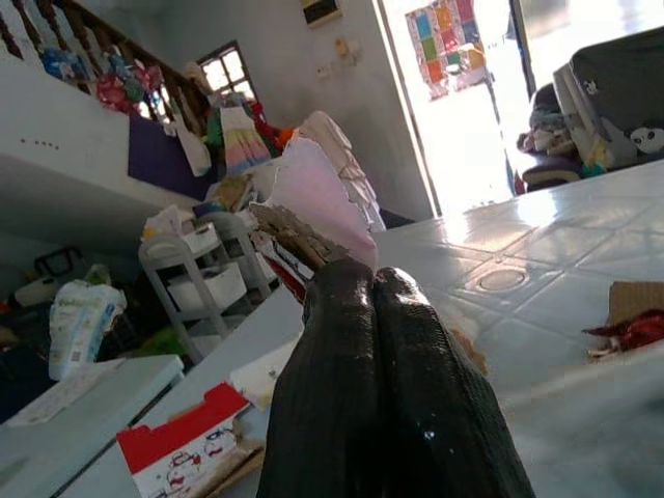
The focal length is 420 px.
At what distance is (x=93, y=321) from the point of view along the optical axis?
5.294 feet

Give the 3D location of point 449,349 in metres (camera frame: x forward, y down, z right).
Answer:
(0.065, 0.016, 0.018)

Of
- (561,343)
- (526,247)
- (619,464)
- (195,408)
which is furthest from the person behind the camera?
(526,247)

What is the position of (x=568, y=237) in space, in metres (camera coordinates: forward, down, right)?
(0.527, -0.013, 0.293)

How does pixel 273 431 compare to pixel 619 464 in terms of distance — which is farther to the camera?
pixel 619 464

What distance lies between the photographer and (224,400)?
1.299ft

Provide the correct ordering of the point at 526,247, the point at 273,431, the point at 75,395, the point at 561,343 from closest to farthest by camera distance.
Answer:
1. the point at 273,431
2. the point at 561,343
3. the point at 526,247
4. the point at 75,395

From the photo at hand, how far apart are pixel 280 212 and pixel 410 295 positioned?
0.159ft

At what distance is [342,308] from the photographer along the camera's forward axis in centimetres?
7.1

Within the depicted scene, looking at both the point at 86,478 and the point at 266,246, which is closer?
the point at 266,246

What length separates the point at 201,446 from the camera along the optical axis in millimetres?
336

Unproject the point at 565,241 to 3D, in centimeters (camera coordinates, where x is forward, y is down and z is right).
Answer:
(51.8, -0.8, 28.6)

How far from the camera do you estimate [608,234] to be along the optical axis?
0.493 metres

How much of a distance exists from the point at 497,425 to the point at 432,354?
14 millimetres

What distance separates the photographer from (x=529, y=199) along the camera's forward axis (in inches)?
29.48

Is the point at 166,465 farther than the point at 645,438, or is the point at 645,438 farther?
the point at 166,465

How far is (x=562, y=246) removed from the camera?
505 mm

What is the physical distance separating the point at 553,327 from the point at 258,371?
27.9 cm

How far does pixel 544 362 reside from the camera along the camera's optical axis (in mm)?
309

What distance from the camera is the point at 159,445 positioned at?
0.353m

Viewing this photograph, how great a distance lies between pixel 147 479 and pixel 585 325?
1.176ft

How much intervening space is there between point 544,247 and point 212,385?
426 millimetres

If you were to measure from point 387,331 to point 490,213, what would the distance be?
738 mm
